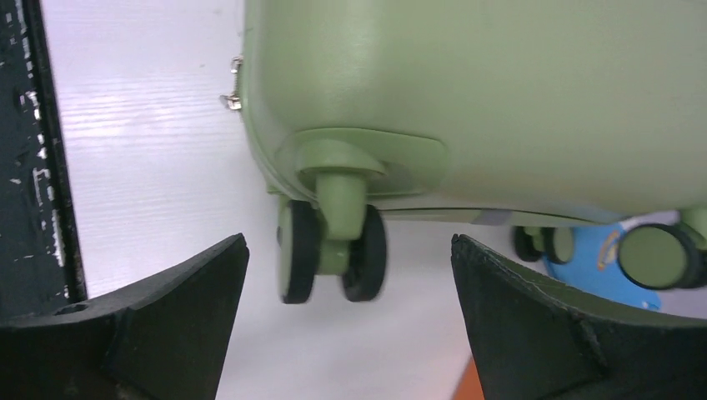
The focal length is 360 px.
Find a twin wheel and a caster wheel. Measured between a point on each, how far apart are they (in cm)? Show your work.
Twin wheel: at (315, 256), depth ~ 16.6 cm
Caster wheel: at (362, 279), depth ~ 17.6 cm
Gap in the image plane ~ 2.5 cm
Depth gap = 17.6 - 16.6 = 1.0 cm
Total distance = sqrt(gap in the image plane**2 + depth gap**2) = sqrt(2.5**2 + 1.0**2) = 2.7 cm
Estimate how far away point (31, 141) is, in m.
0.296
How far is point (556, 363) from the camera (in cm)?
7.4
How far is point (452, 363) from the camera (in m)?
0.419
